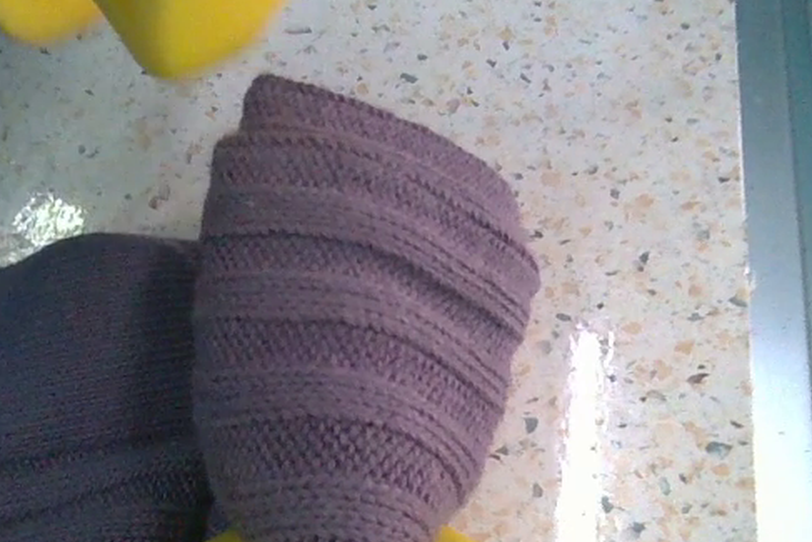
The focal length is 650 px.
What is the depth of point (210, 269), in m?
0.083
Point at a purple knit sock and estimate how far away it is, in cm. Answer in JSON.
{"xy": [370, 276], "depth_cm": 7.9}
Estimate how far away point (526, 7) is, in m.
0.164
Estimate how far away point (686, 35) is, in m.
0.163
